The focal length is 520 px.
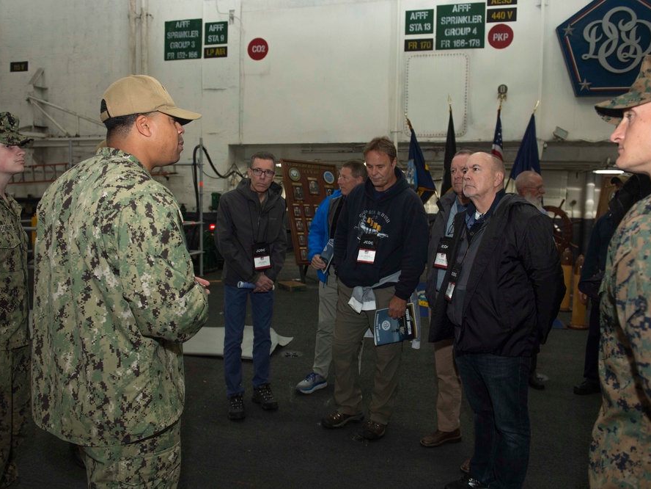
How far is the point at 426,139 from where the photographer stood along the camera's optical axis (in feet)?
34.9

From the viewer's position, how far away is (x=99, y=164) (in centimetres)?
158

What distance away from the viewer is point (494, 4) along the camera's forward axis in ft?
32.8

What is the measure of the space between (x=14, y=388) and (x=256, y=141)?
31.3 ft

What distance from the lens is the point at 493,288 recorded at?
240 centimetres

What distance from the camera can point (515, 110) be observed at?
399 inches

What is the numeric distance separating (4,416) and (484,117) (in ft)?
31.9

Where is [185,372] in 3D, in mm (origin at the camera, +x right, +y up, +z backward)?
(-1237, -1134, -4587)

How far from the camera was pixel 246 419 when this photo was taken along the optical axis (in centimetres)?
371

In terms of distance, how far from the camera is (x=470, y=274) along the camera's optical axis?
96.5 inches

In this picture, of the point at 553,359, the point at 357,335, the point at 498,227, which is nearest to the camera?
the point at 498,227

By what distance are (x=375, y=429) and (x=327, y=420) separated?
1.19ft

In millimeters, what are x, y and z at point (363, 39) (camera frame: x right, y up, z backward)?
(788, 4266, -10753)

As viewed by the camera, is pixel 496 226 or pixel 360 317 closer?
pixel 496 226

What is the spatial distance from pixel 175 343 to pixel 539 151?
1018 cm

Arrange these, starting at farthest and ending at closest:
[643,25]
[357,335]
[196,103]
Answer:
[196,103], [643,25], [357,335]

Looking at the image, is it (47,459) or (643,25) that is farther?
(643,25)

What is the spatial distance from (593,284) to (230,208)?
8.01 feet

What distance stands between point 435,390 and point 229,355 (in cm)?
174

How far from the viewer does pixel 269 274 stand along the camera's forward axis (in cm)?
391

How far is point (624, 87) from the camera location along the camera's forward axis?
9.44m

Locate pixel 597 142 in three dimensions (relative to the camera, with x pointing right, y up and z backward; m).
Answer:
(5.29, 1.99, -10.00)

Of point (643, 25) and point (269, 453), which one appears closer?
point (269, 453)
